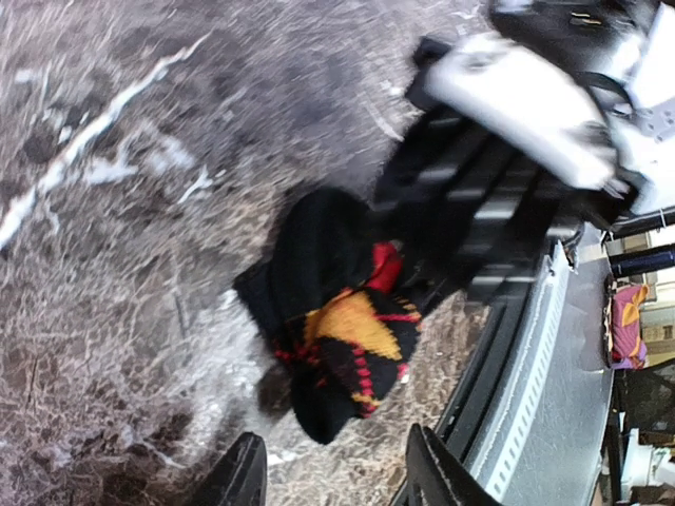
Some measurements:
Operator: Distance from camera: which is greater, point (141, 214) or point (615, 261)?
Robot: Point (615, 261).
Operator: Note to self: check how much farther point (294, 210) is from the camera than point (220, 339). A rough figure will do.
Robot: Approximately 1 inch.
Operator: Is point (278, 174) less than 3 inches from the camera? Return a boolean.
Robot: False
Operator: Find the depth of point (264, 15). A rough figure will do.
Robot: Approximately 7 inches.
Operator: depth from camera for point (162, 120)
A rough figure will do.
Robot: Approximately 5 inches.
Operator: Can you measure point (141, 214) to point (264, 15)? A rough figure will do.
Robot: Approximately 5 inches.
